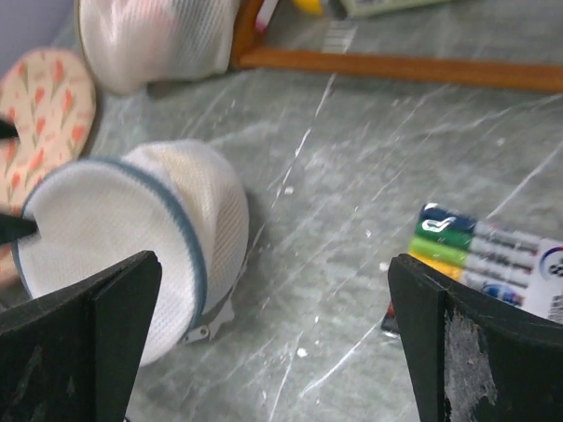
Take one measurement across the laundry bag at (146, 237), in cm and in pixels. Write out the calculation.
Real size ≈ 15.9 cm
Edge pixels: (47, 176), (230, 289)
Size in pixels = √((230 - 47)² + (289 - 176)²) = 215 px
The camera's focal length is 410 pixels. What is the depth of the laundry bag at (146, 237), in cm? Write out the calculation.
Depth = focal length × real size / size in pixels = 410 × 15.9 / 215 = 30.3 cm
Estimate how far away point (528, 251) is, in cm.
26.9
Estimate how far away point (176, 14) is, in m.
0.35
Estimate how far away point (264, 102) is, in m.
0.42
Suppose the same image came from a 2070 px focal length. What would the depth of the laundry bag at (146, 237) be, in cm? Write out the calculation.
Depth = focal length × real size / size in pixels = 2070 × 15.9 / 215 = 153.1 cm
